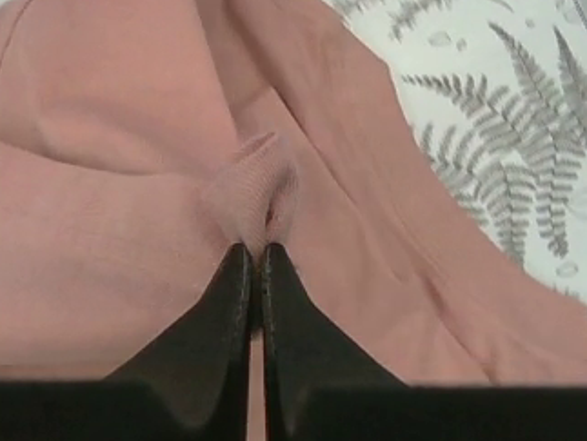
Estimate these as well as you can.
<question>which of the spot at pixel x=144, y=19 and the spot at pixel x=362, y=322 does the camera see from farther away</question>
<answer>spot at pixel x=362, y=322</answer>
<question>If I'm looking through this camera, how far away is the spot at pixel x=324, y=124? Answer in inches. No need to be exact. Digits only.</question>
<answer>11</answer>
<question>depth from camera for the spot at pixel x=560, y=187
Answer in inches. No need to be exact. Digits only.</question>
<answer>12</answer>
